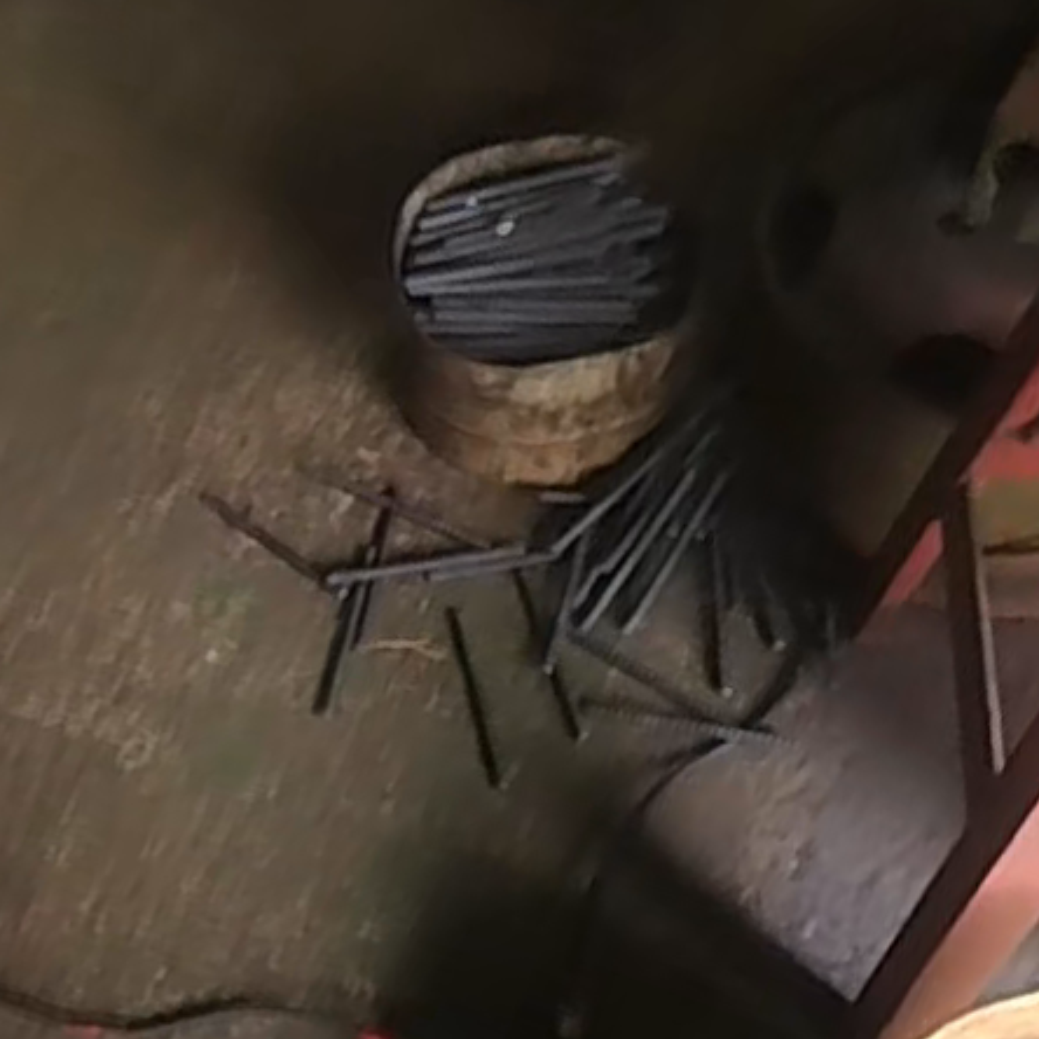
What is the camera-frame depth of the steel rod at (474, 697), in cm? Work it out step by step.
Opposite edges: (450, 604), (497, 789)
Physical span across the line of sight ≈ 16.7 cm
Apparent span = √((497 - 450)² + (789 - 604)²) = 191 px
Focal length ≈ 1410 px
Distance from the camera = focal length × physical span / apparent span = 1410 × 16.7 / 191 = 123.3 cm
